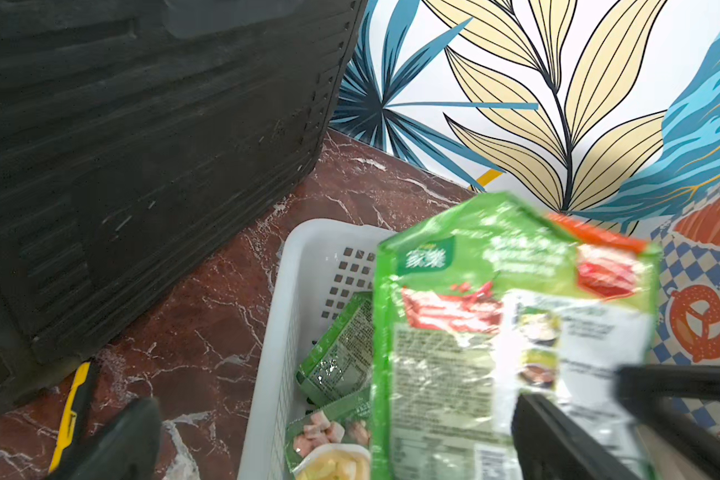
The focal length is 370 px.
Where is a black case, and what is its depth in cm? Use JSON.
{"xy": [73, 96], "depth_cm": 15.4}
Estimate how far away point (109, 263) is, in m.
0.23
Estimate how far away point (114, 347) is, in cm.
29.2
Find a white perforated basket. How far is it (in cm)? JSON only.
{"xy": [327, 262], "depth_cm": 31.2}
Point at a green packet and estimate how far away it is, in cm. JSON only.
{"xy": [515, 299], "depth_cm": 17.6}
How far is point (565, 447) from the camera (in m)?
0.07
